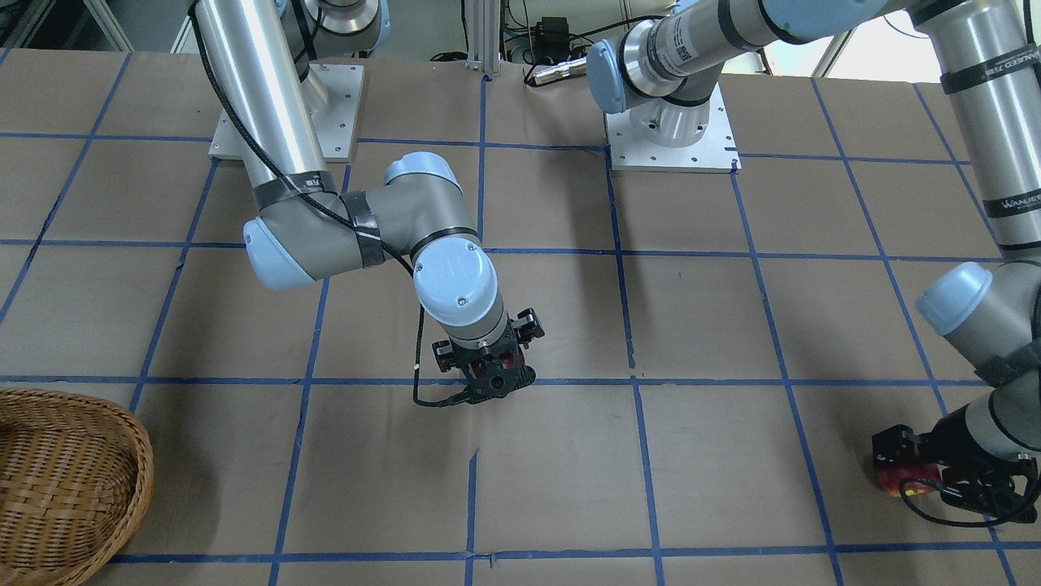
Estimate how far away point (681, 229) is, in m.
1.010
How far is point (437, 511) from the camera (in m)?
0.758
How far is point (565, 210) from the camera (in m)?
1.025
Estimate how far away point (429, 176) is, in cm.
58.8
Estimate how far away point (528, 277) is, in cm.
94.7
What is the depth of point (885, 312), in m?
0.945
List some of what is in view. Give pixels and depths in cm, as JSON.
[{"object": "aluminium frame post", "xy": [483, 15], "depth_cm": 108.7}]
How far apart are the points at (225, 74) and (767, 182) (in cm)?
92.9
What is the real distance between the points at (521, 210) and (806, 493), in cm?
62.8
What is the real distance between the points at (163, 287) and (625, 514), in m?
0.790
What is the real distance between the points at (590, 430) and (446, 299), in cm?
39.7
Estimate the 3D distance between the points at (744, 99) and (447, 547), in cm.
103.3
